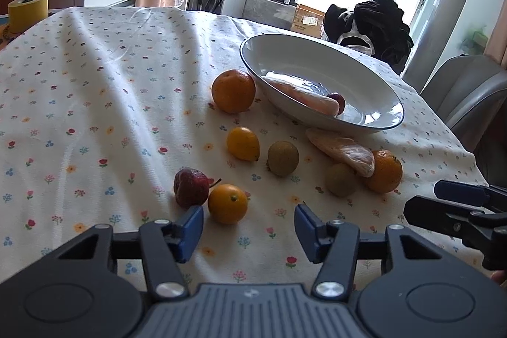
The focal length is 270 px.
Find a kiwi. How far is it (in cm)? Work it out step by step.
Location: (282, 154)
Edges: (283, 141), (283, 176)
Span in pixels = 176 − 141 = 35 px
Physical span ≈ 2.8 cm
Distance = focal length × physical span ÷ span in pixels = 270 × 2.8 ÷ 35 = 21.6 cm
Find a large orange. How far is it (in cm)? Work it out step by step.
Location: (234, 88)
Edges: (212, 95), (255, 87)
Span in pixels = √((255 − 212)² + (95 − 87)²) = 44 px
Physical span ≈ 4.0 cm
Distance = focal length × physical span ÷ span in pixels = 270 × 4.0 ÷ 44 = 24.5 cm
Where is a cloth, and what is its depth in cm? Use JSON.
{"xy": [80, 123], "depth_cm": 19.9}
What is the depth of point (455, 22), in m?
0.915
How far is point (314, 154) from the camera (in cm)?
24.4
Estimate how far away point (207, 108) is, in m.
0.249
